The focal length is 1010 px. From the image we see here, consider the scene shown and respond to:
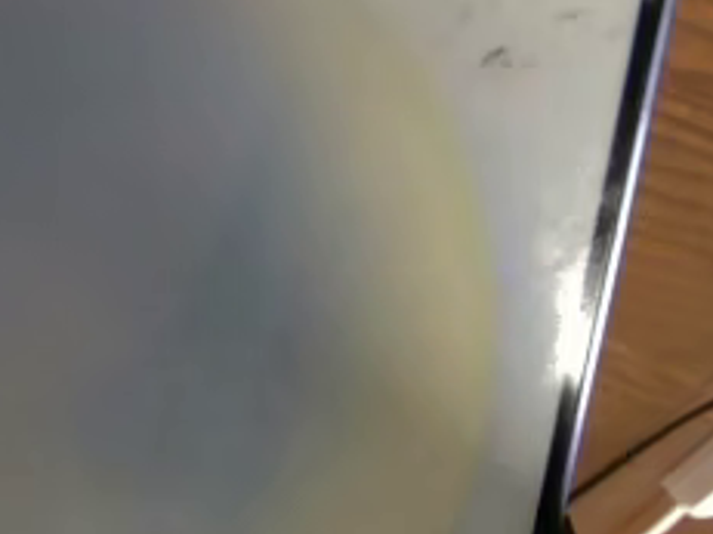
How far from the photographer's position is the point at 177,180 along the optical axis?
0.073 metres

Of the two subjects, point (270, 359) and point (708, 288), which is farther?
point (708, 288)

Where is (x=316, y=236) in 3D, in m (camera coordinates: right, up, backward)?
(-0.003, 0.002, -0.077)

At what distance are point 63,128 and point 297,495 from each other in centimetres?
3.7

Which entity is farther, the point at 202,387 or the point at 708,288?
the point at 708,288

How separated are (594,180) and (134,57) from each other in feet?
0.114

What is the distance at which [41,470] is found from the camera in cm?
8.1

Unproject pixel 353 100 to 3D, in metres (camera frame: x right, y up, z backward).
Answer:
(0.000, 0.012, -0.074)

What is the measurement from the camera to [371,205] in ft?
0.253

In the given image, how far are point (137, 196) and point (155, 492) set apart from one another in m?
0.026

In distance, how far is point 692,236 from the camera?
41.6cm

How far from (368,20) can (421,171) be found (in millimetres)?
12

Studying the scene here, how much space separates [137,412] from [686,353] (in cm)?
45.8

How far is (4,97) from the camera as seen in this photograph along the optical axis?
0.068 metres

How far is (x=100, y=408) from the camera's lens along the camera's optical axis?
3.14 inches

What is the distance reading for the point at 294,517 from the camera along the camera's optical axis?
0.283 ft

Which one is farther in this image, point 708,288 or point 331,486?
point 708,288

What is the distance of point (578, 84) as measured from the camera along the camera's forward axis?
0.076 meters

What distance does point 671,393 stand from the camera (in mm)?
538

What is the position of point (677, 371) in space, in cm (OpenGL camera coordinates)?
(14.7, -4.9, -52.0)

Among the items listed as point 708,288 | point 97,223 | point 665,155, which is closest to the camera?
point 97,223

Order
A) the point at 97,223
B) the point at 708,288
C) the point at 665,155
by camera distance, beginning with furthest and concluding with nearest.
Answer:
the point at 708,288 → the point at 665,155 → the point at 97,223
